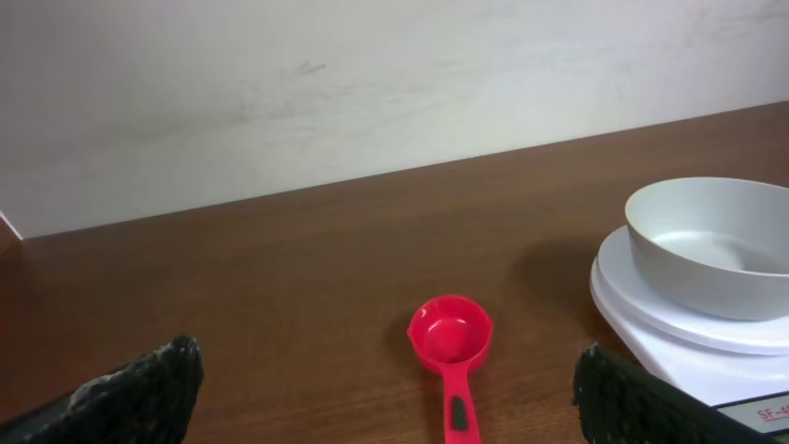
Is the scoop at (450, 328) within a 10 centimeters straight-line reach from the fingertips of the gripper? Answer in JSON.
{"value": false}

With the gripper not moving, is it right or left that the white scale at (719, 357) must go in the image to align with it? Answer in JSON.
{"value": "left"}

